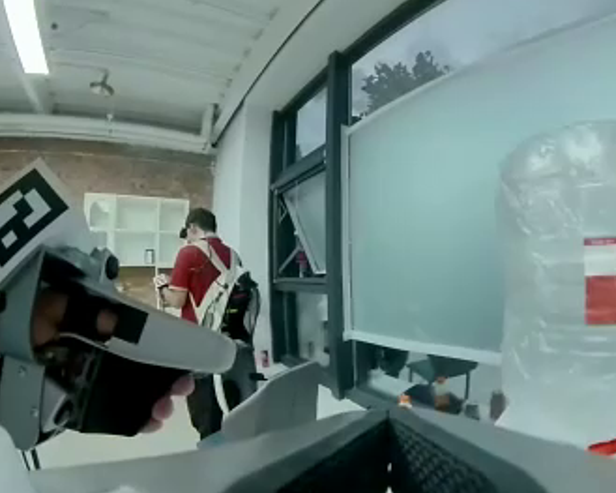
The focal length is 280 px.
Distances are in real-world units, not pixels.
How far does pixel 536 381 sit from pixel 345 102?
1.84 m

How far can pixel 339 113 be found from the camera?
67.44 inches

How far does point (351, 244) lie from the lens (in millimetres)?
1612

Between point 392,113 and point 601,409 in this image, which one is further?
point 392,113

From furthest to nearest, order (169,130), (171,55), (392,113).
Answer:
(169,130) > (171,55) > (392,113)

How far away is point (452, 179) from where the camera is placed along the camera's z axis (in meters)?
1.03

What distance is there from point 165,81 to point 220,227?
4.791 feet

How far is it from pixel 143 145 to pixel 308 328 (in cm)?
258.3

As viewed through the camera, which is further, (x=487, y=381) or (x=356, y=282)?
(x=356, y=282)

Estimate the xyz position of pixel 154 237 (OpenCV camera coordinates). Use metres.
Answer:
(-1.537, -0.107, 2.830)

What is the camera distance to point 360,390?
4.868 ft

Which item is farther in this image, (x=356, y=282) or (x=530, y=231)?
(x=356, y=282)

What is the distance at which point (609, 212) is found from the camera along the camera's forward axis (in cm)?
19.4

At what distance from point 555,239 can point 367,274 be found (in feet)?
4.09

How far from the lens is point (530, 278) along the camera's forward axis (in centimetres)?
26.8

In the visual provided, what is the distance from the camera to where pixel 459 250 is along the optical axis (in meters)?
1.00

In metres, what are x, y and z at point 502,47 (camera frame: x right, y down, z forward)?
(0.709, -0.823, 0.831)

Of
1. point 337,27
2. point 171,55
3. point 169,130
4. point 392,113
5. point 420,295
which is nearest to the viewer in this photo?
point 420,295

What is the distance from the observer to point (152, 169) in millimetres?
3019

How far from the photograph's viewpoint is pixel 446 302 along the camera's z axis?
104.0 cm

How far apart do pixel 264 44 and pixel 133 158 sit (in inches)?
73.81

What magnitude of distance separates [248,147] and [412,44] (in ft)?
5.19

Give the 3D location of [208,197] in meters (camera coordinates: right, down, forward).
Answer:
(-1.120, -0.544, 3.253)
